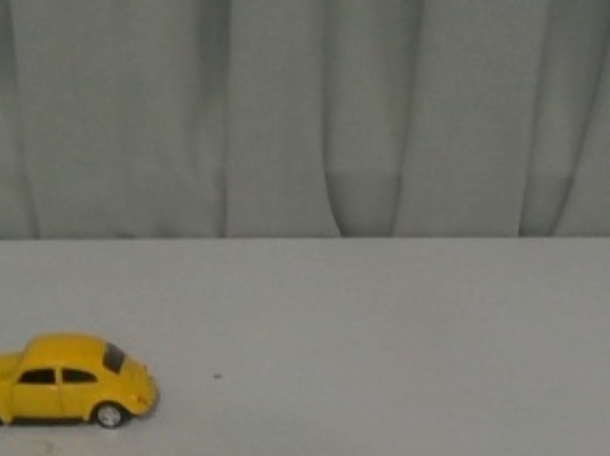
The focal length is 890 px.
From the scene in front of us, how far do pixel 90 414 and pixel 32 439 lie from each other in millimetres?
39

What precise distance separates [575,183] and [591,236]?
0.081 m

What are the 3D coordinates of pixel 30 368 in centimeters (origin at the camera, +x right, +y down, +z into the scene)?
(-15.6, 7.9, 48.9)

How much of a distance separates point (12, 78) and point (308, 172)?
0.779 feet

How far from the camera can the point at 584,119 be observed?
28.37 inches

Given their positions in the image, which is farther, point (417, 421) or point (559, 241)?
point (559, 241)

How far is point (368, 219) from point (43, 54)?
0.286m

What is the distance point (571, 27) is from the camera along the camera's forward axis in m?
0.687

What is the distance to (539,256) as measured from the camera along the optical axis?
770 mm

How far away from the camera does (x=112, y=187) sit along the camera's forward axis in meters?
0.709

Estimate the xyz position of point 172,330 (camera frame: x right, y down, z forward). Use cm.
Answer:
(-9.7, 7.5, 64.2)

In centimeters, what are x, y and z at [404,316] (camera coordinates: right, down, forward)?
(7.4, 6.8, 67.3)

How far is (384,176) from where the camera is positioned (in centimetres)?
72.5

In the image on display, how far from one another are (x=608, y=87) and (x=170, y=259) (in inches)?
14.43

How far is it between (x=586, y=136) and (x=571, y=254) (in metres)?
0.109

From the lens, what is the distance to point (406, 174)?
28.28 inches

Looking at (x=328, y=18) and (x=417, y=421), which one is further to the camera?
(x=328, y=18)

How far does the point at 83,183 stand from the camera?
27.75 inches

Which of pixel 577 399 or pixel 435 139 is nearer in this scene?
pixel 577 399

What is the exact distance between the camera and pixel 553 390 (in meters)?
0.582

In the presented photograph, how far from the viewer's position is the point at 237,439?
52.0cm
